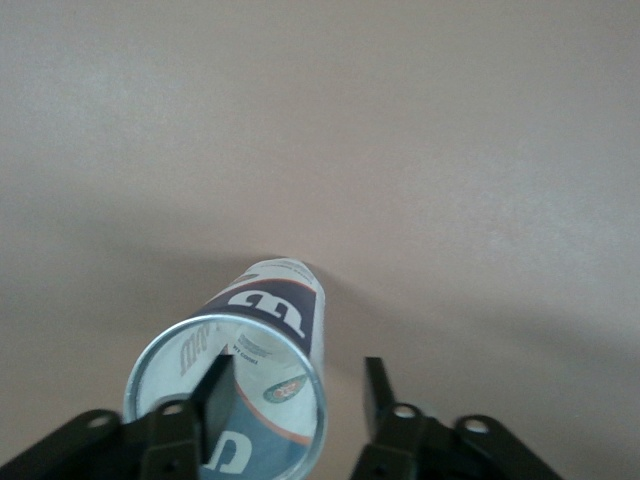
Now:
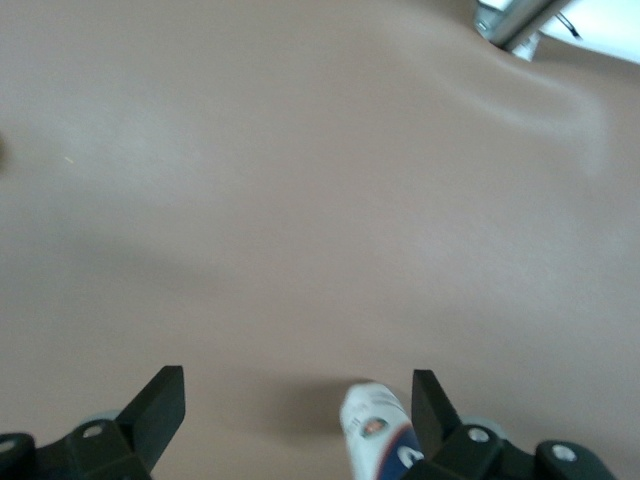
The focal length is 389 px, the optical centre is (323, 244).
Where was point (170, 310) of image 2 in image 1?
[4, 164]
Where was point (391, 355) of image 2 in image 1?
[314, 222]
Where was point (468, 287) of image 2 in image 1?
[425, 120]
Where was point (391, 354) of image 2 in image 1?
[314, 220]
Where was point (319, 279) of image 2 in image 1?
[206, 113]
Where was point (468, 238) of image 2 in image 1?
[423, 46]
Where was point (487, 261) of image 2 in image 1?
[452, 80]
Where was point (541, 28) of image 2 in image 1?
out of view
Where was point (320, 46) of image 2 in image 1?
out of view
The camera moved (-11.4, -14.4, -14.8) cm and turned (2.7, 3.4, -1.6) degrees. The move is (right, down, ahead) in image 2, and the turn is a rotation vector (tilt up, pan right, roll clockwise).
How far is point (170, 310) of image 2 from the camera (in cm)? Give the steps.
Match in image 1: (4, 164)
Lens distortion: small
With the camera's turn undone = (4, 164) rotated by (-2.7, -3.4, 1.6) degrees = (-31, 170)
Disparity in x = -31 − 170 = -201 px
Pixels from centre = -31 − 323 = -354 px
Depth = (focal length × move right − pixels from centre × move ahead) / disparity = (389 × (-11.4) − (-354) × (-14.8)) / (-201) = (-4434.6 − 5239.2) / (-201) = -9673.8 / (-201) = 48.1 cm
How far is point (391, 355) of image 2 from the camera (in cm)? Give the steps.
Match in image 1: (314, 222)
Lens distortion: small
With the camera's turn undone = (314, 222) rotated by (-2.7, -3.4, 1.6) degrees = (291, 240)
Disparity in y = 240 − 355 = -115 px
Pixels from centre = 240 − 244 = -4 px
Depth = (focal length × move down − pixels from centre × move ahead) / disparity = (389 × (-14.4) − (-4) × (-14.8)) / (-115) = (-5601.6 − 59.2) / (-115) = -5660.8 / (-115) = 49.2 cm
